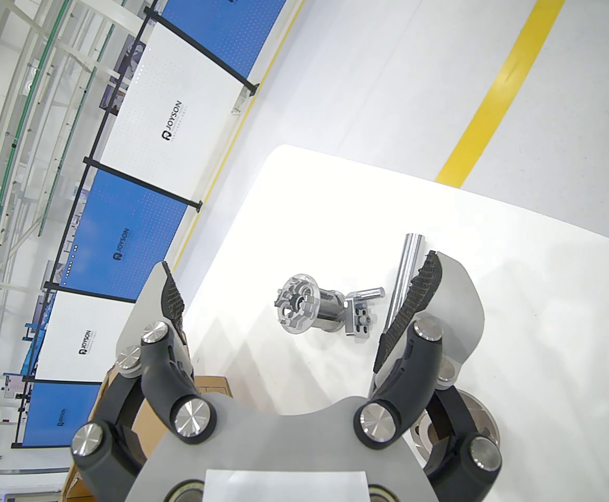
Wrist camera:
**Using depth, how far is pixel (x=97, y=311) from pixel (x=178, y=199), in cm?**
approx. 162.8 cm

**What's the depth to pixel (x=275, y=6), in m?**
approx. 2.276 m

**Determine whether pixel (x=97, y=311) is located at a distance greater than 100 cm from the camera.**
yes

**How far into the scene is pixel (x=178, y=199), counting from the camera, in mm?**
approx. 2648 mm

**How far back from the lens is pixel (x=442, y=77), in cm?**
approx. 97.5 cm

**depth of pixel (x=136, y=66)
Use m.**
approx. 2.107 m

